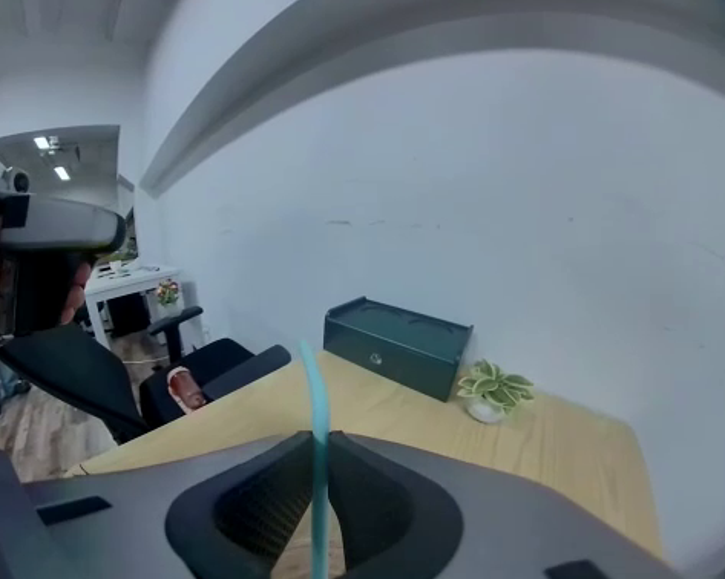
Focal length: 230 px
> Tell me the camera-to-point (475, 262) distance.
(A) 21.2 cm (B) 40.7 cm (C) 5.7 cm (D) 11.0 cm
B
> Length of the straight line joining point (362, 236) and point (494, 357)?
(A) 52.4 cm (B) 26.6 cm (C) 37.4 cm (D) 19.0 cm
C
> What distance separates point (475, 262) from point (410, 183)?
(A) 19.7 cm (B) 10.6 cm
A
